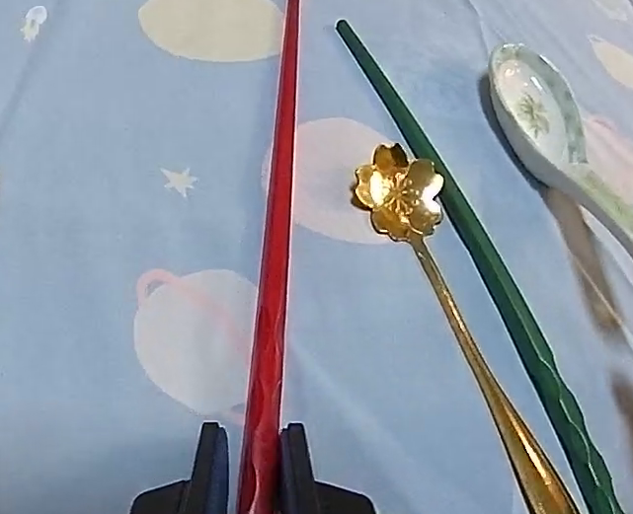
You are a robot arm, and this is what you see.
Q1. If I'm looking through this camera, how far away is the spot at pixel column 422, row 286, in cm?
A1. About 16.0 centimetres from the camera.

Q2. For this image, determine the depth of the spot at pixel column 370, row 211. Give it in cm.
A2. 16.9 centimetres.

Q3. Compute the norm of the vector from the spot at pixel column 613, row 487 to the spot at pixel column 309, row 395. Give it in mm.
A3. The distance is about 84 millimetres.

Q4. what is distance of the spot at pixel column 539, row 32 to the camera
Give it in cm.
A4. About 25.5 centimetres from the camera.

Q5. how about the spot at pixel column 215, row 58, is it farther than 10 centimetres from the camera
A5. Yes

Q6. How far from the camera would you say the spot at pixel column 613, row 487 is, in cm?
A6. About 13.6 centimetres.

